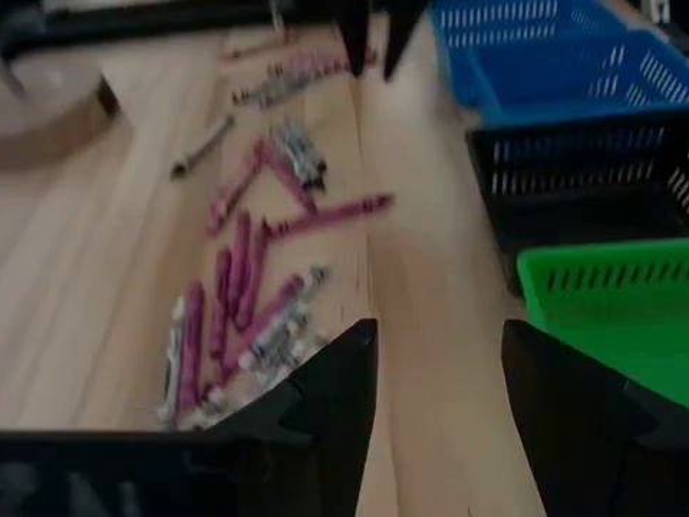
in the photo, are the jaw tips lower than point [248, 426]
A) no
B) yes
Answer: A) no
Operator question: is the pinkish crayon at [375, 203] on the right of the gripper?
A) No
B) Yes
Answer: A) No
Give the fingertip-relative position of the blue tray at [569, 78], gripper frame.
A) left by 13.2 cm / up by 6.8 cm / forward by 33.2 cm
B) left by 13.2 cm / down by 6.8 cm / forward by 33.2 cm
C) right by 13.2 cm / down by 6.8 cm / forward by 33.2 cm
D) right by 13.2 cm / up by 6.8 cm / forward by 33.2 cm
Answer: D) right by 13.2 cm / up by 6.8 cm / forward by 33.2 cm
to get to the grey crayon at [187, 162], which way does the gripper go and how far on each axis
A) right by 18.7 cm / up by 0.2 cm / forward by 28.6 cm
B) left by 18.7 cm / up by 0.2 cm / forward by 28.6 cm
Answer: B) left by 18.7 cm / up by 0.2 cm / forward by 28.6 cm
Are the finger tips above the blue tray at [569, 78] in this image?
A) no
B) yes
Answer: A) no
